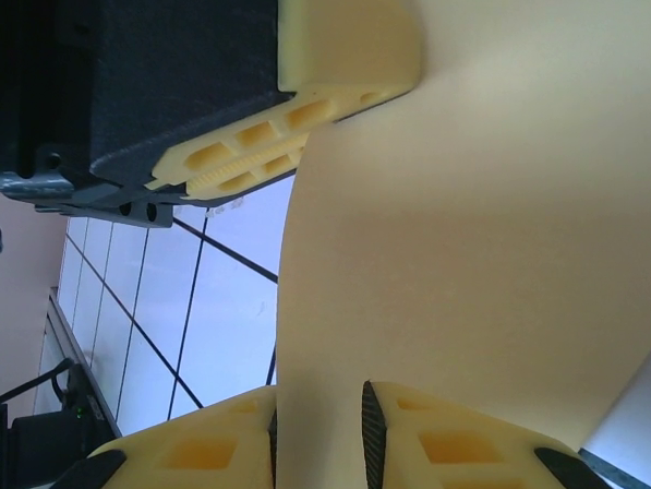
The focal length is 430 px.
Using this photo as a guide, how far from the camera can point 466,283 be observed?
0.137 metres

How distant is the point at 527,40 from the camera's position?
0.131 meters

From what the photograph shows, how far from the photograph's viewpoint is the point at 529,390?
0.121m

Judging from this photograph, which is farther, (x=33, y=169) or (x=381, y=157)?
(x=381, y=157)

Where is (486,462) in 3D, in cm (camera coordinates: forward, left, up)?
(6.2, -2.3, -3.2)

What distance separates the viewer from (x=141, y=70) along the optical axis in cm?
7.1

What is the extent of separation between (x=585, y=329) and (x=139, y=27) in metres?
0.123

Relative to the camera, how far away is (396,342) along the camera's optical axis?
155 millimetres

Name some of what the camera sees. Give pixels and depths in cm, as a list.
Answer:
- sheet (460, 254): 13.9 cm

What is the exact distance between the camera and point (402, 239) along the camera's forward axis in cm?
15.7

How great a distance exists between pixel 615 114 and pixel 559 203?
26mm

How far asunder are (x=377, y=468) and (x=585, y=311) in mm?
71

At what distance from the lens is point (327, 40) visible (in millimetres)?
78

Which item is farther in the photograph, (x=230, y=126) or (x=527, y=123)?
(x=527, y=123)

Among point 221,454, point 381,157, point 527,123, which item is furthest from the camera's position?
point 381,157

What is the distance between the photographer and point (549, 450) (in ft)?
0.204

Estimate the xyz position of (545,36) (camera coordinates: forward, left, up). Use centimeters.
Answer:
(12.7, -6.5, 6.1)

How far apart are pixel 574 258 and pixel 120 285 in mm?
387
